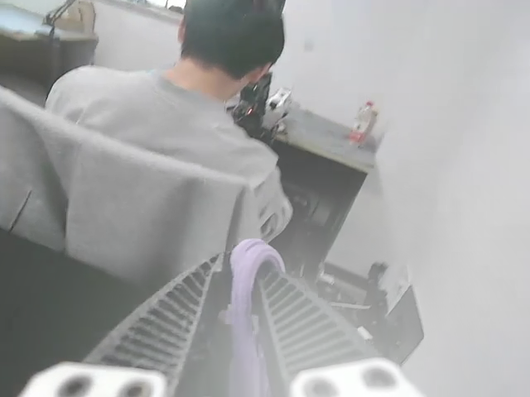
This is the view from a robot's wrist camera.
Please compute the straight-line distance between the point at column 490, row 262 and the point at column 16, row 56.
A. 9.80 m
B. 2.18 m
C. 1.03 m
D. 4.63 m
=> B. 2.18 m
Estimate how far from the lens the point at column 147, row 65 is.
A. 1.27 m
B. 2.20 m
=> B. 2.20 m
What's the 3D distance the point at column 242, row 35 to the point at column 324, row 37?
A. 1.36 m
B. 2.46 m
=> A. 1.36 m
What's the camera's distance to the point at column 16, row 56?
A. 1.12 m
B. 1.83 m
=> B. 1.83 m
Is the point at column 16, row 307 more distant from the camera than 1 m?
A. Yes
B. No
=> B. No
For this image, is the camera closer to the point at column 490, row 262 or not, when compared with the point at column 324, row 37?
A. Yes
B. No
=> A. Yes
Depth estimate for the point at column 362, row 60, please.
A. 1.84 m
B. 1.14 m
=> A. 1.84 m
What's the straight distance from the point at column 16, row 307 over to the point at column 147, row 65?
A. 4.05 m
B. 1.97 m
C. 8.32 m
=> B. 1.97 m
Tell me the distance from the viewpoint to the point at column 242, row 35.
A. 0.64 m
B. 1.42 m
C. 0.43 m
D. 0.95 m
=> A. 0.64 m
